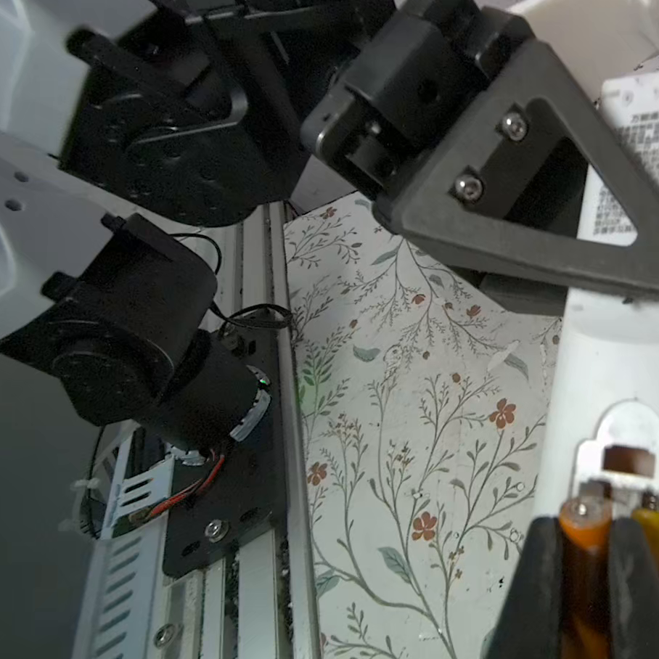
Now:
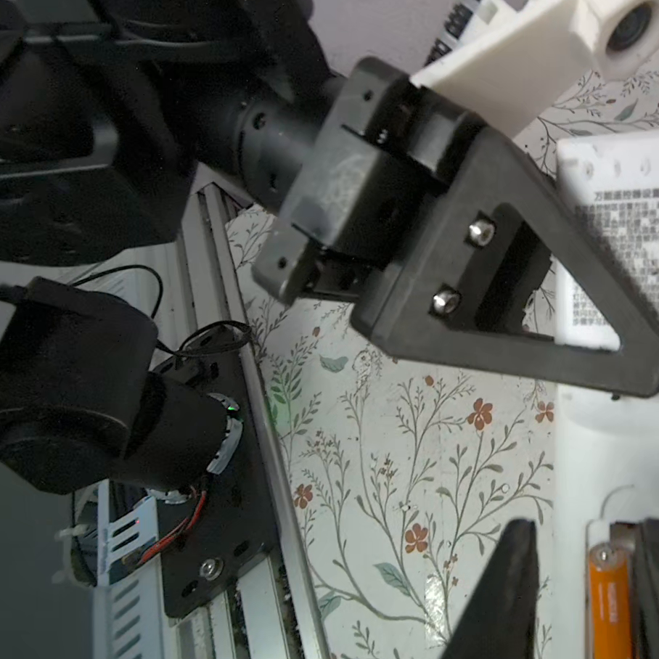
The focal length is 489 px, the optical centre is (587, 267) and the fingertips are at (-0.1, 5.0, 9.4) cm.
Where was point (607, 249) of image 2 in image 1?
[637, 157]
